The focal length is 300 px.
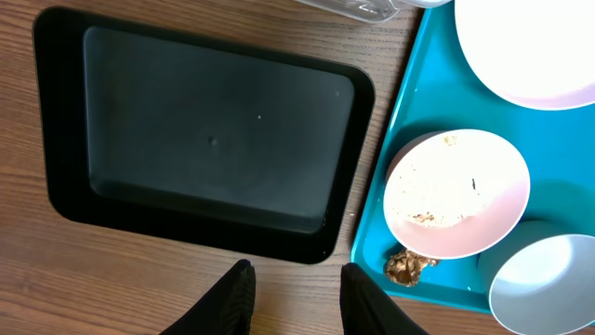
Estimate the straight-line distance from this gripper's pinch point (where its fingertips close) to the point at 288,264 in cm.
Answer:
26.0

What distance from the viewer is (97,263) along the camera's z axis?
13.90 inches

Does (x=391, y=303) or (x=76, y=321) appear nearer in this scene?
(x=391, y=303)

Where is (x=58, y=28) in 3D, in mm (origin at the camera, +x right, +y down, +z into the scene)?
(-193, -113, 241)

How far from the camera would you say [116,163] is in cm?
30.5

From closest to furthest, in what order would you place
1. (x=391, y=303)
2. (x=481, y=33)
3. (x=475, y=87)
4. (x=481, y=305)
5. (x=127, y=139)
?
(x=391, y=303) → (x=481, y=33) → (x=475, y=87) → (x=127, y=139) → (x=481, y=305)

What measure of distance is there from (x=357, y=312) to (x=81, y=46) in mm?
317

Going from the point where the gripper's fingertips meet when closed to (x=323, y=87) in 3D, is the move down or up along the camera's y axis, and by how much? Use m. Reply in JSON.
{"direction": "up", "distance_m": 0.107}

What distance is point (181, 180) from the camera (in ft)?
1.01

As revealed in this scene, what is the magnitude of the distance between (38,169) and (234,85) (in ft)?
0.76

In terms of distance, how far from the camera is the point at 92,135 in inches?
11.67

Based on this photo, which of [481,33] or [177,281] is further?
[177,281]

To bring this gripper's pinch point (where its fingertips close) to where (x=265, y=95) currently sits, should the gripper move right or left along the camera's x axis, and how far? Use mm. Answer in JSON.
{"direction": "left", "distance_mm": 29}

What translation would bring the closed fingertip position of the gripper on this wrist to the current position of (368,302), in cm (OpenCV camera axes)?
(1.6, -0.4, -2.9)

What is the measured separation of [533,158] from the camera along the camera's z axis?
11.27 inches

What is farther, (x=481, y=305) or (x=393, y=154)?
(x=481, y=305)

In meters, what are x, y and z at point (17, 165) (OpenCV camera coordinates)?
(-0.295, -0.004, 0.314)

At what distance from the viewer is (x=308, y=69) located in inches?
10.53

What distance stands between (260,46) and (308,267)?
237mm

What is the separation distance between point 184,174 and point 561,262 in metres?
0.40

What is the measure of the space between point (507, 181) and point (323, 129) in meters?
0.17

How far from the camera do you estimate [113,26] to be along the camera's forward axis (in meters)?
0.25

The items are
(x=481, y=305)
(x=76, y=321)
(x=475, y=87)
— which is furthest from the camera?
(x=76, y=321)

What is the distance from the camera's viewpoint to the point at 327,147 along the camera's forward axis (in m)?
0.29

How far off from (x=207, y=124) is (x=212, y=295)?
0.24 metres

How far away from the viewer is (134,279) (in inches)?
14.11

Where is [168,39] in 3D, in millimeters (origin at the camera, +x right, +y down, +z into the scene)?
(-113, -112, 261)
